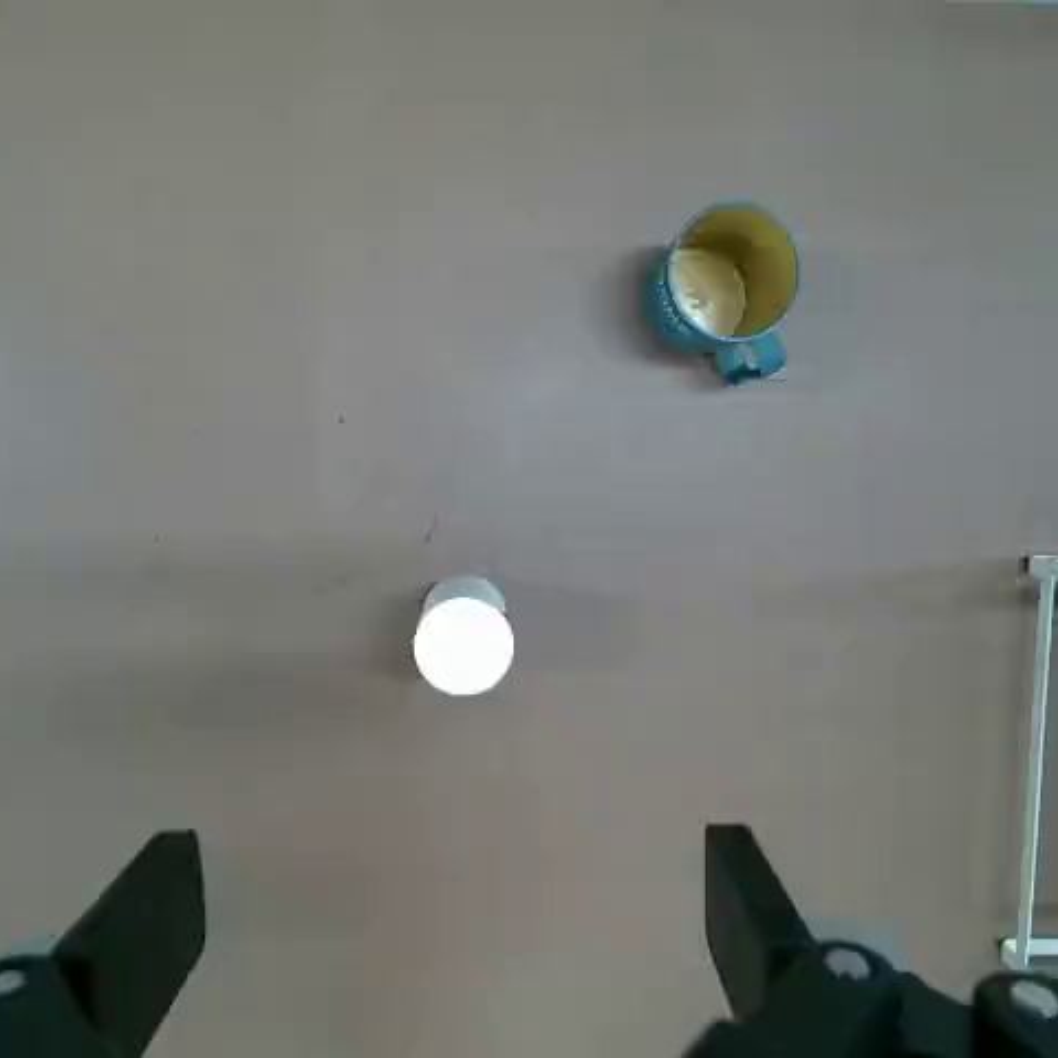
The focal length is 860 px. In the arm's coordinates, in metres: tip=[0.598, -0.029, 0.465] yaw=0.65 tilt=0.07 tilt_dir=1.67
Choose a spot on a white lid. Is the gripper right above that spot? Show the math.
White lid: pixel (463, 644)
Going straight down, the gripper lands at: (474, 588)
Gap right in the image ≈ -0.007 m
Gap up in the image ≈ -0.029 m
Image right, in the arm's axes = (cos(yaw), sin(yaw)) = (cos(0.65), sin(0.65)) = (0.796, 0.605)
Image up, in the arm's axes = (-sin(yaw), cos(yaw)) = (-0.605, 0.796)
Move = gap right × image right + gap up × image up = -0.007 × (0.796, 0.605) + (-0.029) × (-0.605, 0.796) = (0.012, -0.027) m
Target = tip + move = (0.598, -0.029) + (0.012, -0.027) = (0.610, -0.056) m
Length of the move = √(0.012² + (-0.027)²) = 0.030 m
Lined up (within 0.02 m)? 0.030 ≥ 0.02, so no
